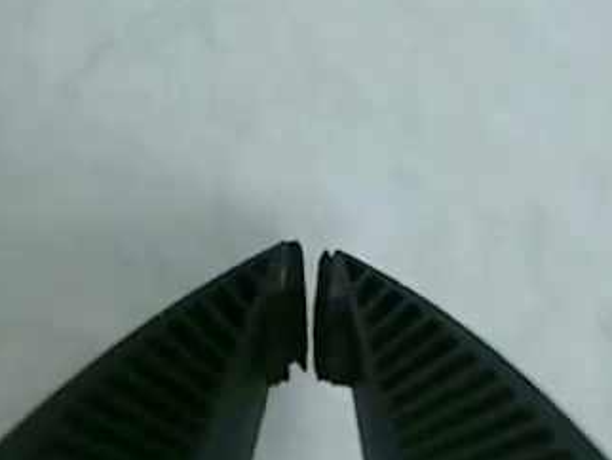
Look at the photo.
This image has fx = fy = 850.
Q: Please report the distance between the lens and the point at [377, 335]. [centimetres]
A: 10.7
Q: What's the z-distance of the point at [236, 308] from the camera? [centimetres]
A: 11.4
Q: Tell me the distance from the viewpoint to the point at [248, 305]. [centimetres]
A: 11.5
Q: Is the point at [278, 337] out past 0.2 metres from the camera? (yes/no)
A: no
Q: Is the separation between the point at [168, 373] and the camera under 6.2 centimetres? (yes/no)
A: no
